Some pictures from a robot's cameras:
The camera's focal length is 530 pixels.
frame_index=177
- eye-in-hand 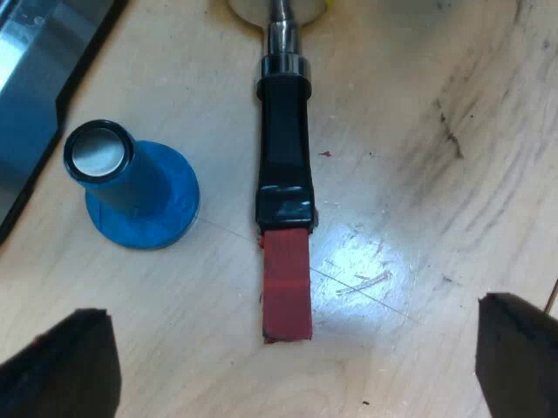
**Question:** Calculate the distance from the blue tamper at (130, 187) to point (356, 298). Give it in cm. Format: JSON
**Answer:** {"result_cm": 11.3}

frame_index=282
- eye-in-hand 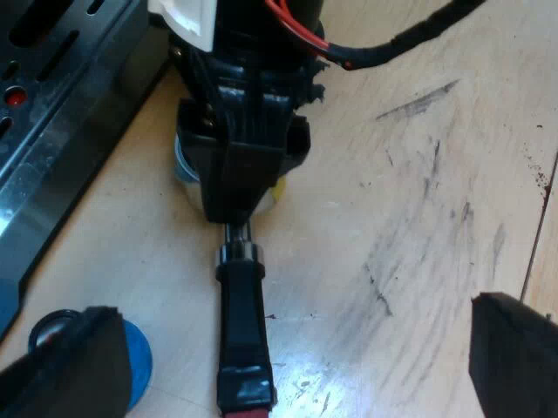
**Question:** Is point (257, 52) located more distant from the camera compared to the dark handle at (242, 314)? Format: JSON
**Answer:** {"result": false}

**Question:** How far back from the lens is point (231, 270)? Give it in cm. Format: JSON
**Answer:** {"result_cm": 26.6}

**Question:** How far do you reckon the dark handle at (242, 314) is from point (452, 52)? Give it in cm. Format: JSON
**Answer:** {"result_cm": 24.3}

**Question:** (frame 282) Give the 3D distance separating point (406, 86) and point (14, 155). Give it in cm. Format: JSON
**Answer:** {"result_cm": 24.1}

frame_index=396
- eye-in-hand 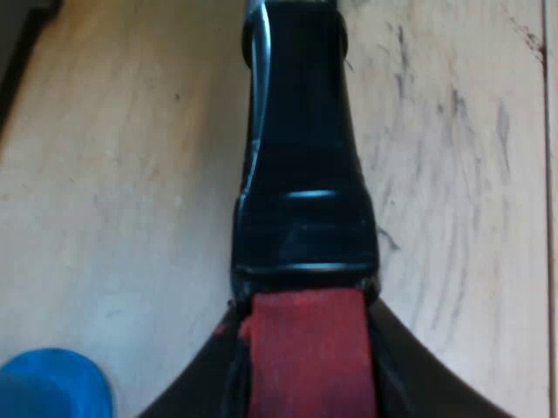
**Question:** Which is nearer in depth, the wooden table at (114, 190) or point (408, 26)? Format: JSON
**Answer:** {"result": "wooden table at (114, 190)"}

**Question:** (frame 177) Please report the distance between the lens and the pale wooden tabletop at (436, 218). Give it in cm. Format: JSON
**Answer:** {"result_cm": 25.3}

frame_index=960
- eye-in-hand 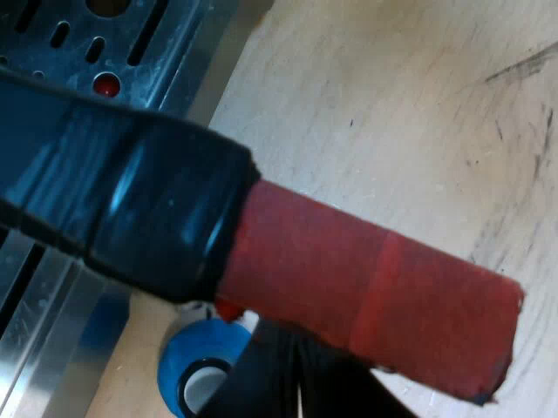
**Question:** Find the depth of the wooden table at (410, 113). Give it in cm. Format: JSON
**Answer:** {"result_cm": 30.5}

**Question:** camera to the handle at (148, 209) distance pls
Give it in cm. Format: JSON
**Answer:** {"result_cm": 7.8}

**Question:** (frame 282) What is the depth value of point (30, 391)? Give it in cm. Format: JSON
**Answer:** {"result_cm": 8.2}

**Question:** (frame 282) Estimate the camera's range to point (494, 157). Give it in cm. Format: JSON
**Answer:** {"result_cm": 33.8}

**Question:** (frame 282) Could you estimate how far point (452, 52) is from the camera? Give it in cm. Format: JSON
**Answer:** {"result_cm": 37.3}

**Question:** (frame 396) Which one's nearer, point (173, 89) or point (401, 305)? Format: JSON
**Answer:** {"result": "point (401, 305)"}

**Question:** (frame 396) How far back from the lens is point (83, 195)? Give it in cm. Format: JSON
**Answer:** {"result_cm": 23.4}

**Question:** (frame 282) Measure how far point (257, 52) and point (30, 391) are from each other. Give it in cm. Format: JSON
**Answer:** {"result_cm": 15.0}

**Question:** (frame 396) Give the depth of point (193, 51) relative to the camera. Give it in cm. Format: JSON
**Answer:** {"result_cm": 26.5}

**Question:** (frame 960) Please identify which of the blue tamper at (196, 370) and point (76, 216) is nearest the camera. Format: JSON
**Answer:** {"result": "point (76, 216)"}

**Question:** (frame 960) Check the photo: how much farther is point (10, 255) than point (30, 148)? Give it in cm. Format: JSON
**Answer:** {"result_cm": 13.0}

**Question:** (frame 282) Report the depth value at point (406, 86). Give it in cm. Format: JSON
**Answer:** {"result_cm": 35.6}

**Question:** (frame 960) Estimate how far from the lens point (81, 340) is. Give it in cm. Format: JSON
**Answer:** {"result_cm": 22.6}

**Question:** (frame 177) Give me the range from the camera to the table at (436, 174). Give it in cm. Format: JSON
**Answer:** {"result_cm": 25.6}

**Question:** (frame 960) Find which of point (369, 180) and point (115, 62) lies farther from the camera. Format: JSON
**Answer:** {"result": "point (369, 180)"}

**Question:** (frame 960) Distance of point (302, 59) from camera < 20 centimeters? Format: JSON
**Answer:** {"result": false}

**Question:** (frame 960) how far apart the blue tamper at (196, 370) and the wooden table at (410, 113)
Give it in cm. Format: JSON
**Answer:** {"result_cm": 18.4}

